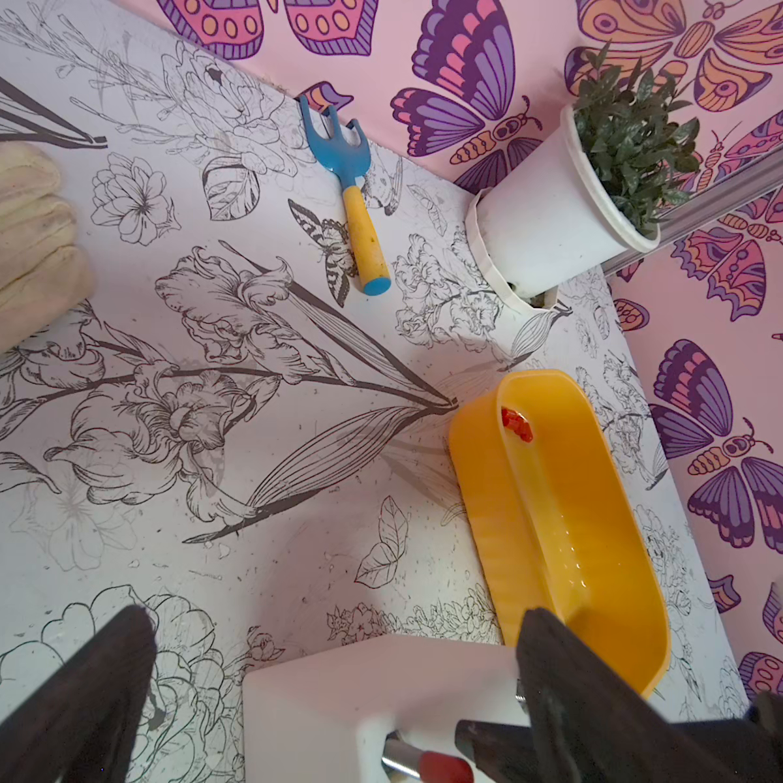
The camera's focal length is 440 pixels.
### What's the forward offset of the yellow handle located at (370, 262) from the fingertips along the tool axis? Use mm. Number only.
320

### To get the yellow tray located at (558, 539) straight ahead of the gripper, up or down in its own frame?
down

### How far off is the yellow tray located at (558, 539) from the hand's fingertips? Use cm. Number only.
41.9

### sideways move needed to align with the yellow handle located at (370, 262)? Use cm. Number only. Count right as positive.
+2.8

